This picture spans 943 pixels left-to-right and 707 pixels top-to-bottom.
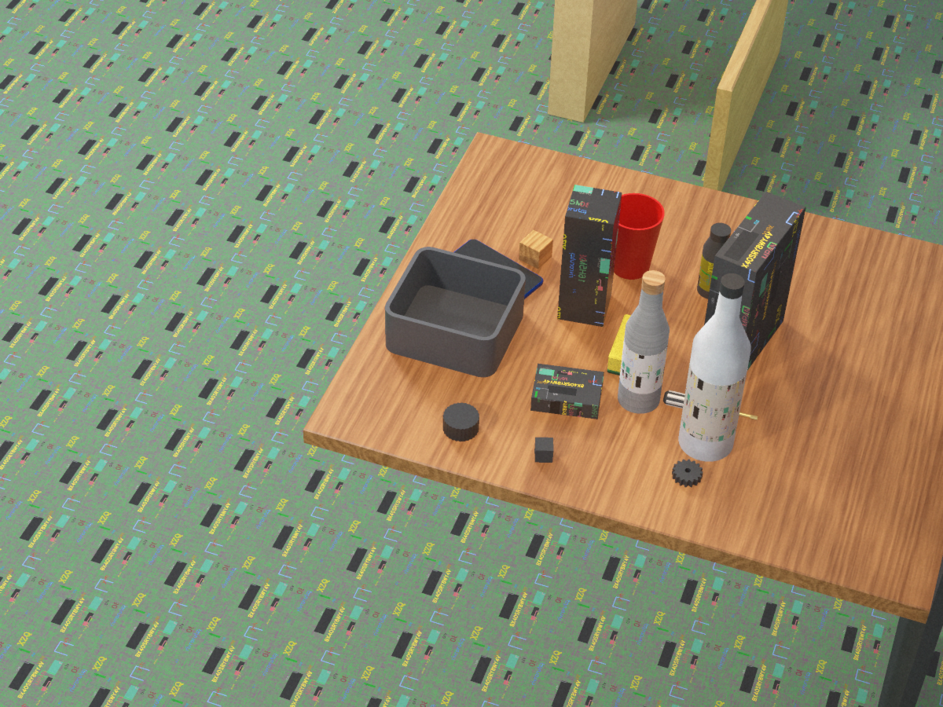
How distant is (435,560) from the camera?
3532 millimetres

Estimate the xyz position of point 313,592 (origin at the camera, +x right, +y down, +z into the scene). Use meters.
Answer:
(-0.300, 0.454, 3.471)

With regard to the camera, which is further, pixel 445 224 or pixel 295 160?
pixel 295 160

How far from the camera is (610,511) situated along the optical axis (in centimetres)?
243.5

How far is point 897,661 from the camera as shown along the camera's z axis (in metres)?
2.939

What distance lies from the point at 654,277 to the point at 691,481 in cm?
28.1

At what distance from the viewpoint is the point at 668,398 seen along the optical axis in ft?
8.404

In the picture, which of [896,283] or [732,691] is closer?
[896,283]

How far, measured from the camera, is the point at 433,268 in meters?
2.707

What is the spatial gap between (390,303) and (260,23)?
2.349 meters

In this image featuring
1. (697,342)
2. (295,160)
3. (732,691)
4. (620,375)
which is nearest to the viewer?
(697,342)

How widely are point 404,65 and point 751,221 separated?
2.278 metres

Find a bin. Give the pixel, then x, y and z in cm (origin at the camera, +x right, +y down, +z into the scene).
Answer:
(455,311), at (-2.4, -6.2, 269.5)

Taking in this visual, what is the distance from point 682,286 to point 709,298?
22.8 cm

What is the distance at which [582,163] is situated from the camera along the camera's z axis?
2.948 meters

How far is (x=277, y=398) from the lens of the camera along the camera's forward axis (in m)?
3.825

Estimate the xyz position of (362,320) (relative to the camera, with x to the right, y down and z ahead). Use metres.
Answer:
(-0.238, -0.073, 3.997)

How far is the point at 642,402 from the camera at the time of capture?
2.546m
